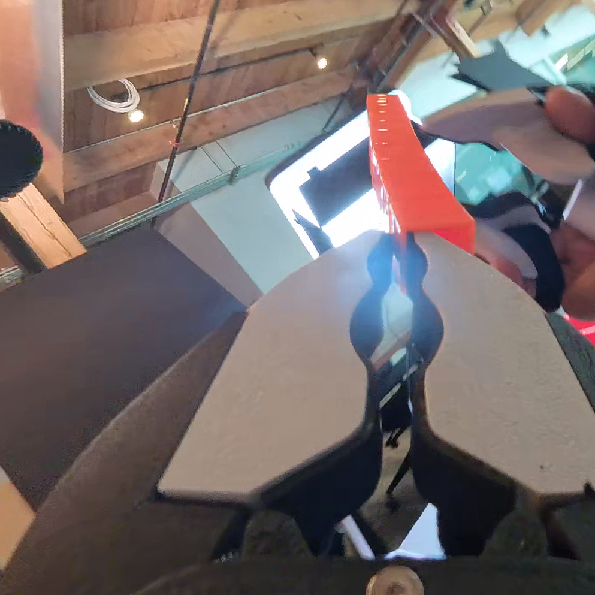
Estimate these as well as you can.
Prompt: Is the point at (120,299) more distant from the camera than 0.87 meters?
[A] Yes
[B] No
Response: B

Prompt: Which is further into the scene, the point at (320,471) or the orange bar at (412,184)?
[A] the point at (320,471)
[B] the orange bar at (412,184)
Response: B

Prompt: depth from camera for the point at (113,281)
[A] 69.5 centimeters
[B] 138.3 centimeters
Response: A

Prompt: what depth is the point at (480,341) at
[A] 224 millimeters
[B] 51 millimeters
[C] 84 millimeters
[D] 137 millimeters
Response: C

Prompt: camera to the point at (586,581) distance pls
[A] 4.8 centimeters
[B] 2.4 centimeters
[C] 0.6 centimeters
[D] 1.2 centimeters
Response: A

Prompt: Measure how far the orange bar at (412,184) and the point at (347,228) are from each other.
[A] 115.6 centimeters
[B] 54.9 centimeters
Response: B

